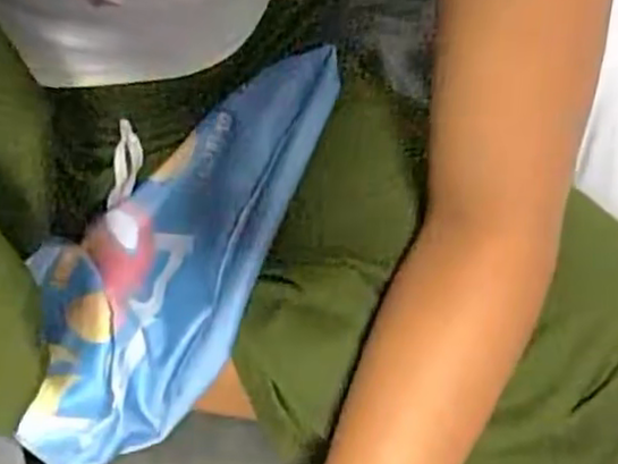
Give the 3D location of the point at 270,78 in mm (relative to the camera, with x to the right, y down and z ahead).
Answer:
(-23, -91, 453)

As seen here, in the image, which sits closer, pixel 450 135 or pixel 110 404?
pixel 450 135

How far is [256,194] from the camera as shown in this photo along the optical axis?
0.432 meters

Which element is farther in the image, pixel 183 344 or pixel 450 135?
pixel 183 344

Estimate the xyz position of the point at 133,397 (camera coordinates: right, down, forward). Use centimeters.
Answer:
(-10.4, 9.8, 45.4)

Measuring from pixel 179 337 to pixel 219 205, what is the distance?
7.8 centimetres

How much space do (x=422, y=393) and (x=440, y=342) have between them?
0.076 feet

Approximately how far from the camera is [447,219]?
1.084ft

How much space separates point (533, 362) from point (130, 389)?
0.230 m

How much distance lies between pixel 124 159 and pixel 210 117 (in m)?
0.056

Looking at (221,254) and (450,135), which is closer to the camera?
(450,135)

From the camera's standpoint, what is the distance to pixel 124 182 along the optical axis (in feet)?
1.453

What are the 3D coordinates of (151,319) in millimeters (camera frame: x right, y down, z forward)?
(-93, 52, 454)

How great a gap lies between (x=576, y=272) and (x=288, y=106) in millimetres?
184

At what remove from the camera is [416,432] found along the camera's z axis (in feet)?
1.076

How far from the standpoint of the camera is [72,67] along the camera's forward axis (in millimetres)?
392

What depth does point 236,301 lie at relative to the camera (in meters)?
0.424

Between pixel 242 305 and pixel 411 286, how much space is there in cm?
11.6

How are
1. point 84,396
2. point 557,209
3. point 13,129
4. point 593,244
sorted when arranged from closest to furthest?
point 13,129
point 557,209
point 593,244
point 84,396

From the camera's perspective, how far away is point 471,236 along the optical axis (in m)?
0.325

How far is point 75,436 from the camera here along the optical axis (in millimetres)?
464

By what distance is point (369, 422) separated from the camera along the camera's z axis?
0.340 metres

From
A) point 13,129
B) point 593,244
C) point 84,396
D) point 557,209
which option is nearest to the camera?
point 13,129
